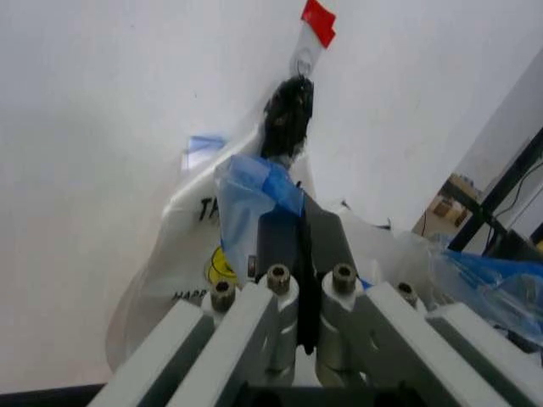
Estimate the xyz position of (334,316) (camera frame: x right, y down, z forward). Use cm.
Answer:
(2.0, 2.7, 8.8)

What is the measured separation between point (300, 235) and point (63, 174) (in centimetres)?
34.9

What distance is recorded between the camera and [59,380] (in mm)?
483

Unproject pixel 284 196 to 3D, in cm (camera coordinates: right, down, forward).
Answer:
(0.6, -0.2, 12.8)

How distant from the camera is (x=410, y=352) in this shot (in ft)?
0.21

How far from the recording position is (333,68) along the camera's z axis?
41.5 centimetres

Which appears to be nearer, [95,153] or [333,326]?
[333,326]

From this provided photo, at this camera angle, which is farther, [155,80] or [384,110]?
[384,110]

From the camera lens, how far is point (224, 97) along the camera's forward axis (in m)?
0.37

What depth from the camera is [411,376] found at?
0.06 metres

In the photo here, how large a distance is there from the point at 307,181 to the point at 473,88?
393 millimetres

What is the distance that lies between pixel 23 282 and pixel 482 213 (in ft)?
4.78

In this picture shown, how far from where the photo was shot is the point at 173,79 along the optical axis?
33.5cm

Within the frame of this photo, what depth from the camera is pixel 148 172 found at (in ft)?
1.24

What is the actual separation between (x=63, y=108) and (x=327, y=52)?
1.113 ft

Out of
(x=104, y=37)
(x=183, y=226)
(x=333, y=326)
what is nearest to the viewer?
(x=333, y=326)

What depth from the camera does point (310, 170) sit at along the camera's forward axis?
19.39 inches

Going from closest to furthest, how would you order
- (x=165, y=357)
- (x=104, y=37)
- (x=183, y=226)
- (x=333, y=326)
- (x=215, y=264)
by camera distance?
(x=165, y=357)
(x=333, y=326)
(x=104, y=37)
(x=183, y=226)
(x=215, y=264)

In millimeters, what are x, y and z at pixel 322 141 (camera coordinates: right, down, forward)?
(87, -80, 472)

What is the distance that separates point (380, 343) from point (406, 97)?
1.670ft

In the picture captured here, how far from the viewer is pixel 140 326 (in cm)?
41.7

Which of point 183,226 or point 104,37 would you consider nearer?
point 104,37

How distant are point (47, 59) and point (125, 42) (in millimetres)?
75
